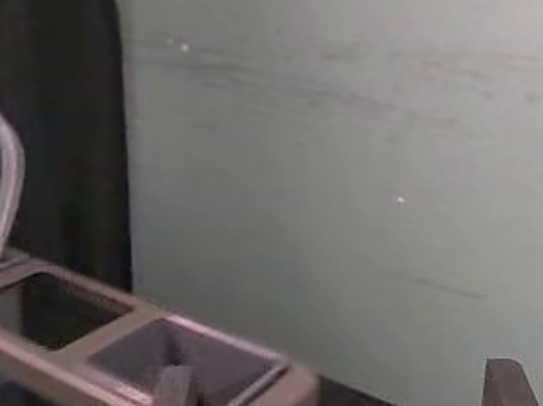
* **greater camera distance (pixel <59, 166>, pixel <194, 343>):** Pixel <59, 166>.
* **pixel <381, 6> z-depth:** 75.7 centimetres.
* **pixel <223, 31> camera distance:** 88.8 centimetres.
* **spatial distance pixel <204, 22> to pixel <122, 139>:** 21.7 centimetres.
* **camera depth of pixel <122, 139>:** 101.2 centimetres.
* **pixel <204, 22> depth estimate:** 90.1 centimetres.
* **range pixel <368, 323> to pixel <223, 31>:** 40.0 centimetres.
